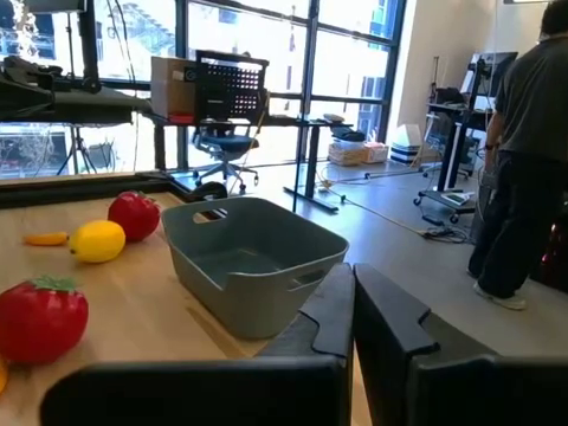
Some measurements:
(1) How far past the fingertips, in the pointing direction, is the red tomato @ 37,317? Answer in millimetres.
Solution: ~145 millimetres
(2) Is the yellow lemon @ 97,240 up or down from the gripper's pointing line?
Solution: Down
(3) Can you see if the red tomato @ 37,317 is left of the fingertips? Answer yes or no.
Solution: Yes
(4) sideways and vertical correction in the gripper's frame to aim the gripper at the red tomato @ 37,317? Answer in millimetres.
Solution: 226 millimetres to the left / 120 millimetres down
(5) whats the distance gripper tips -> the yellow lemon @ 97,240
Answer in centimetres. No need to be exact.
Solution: ~44 centimetres
